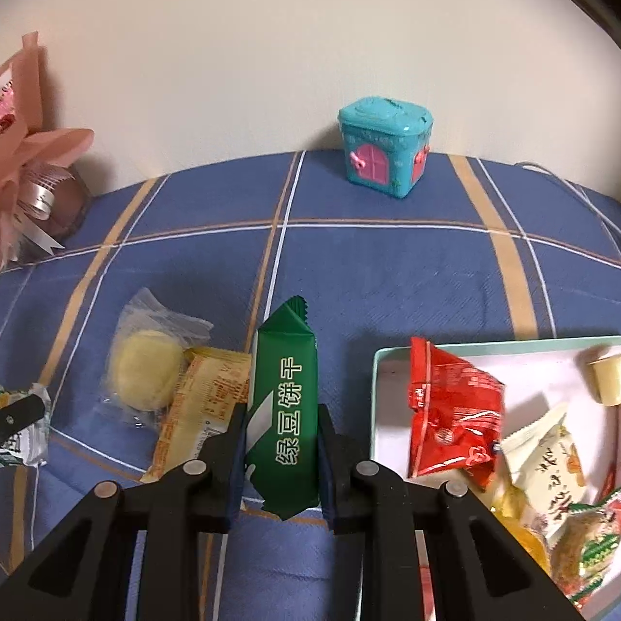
Since the red foil pouch won't move, the long dark-green foil snack bar must go to the right in the image to meet it.
The horizontal direction the long dark-green foil snack bar must move in the image to reach the pale yellow round pastry is left.
From the camera's view, relative to the red foil pouch, the yellow-orange printed snack packet is on the left.
the long dark-green foil snack bar is the destination; in depth from the camera, the pale yellow round pastry goes closer
versus the red foil pouch, the pale yellow round pastry in camera depth: farther
Judged by distance to the camera, the yellow-orange printed snack packet versus the long dark-green foil snack bar is farther.
